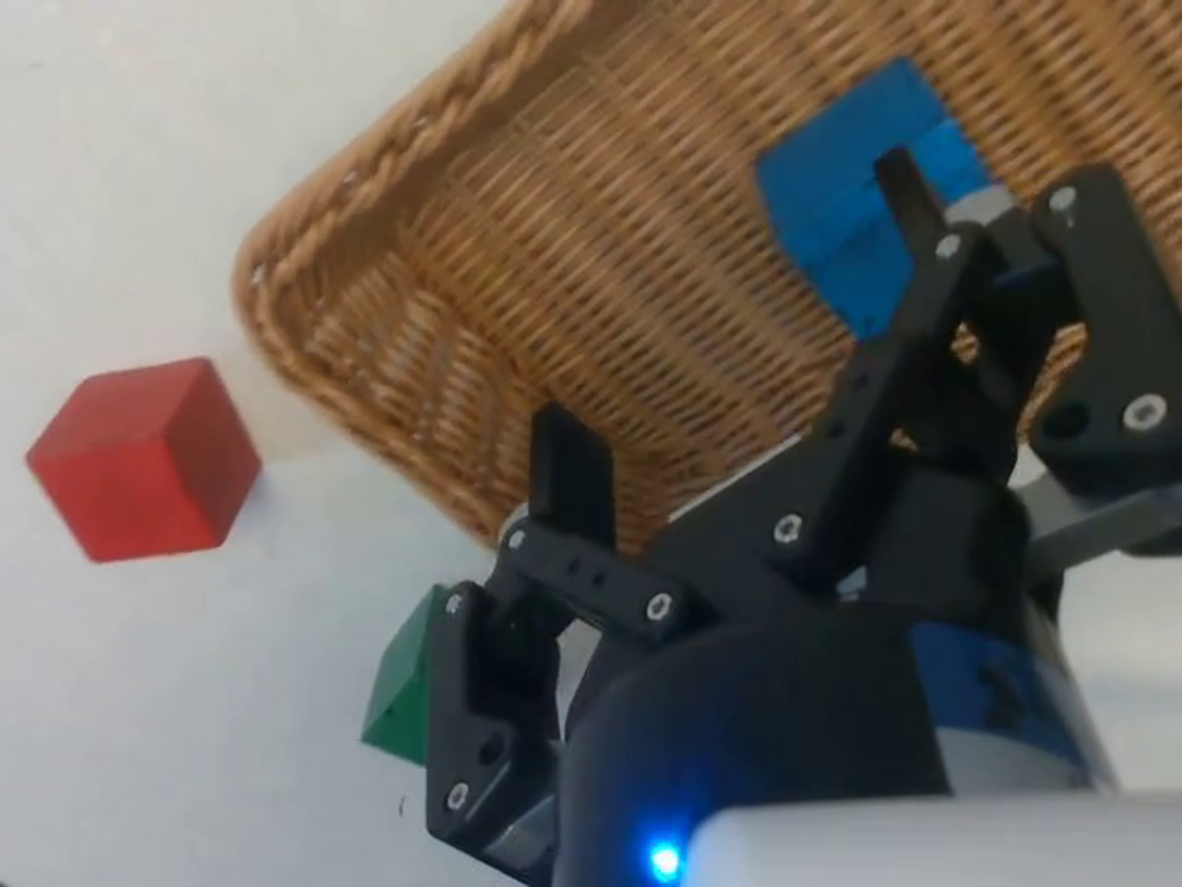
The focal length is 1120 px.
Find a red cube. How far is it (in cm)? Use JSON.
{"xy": [144, 461], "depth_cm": 36.5}
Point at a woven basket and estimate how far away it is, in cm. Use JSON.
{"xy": [543, 231], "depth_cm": 34.7}
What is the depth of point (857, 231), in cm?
28.0
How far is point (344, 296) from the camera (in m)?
0.336
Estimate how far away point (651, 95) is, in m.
0.322
